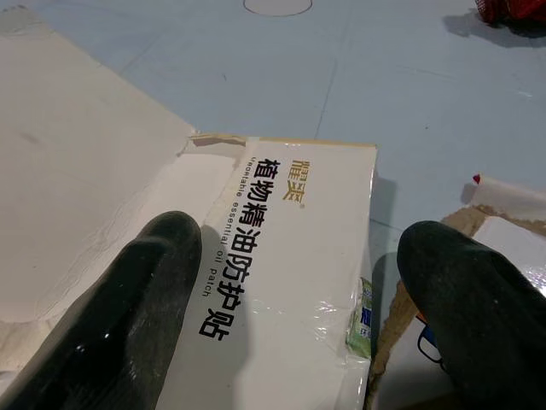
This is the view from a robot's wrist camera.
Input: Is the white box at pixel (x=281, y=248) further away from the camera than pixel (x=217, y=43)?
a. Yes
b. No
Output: b.
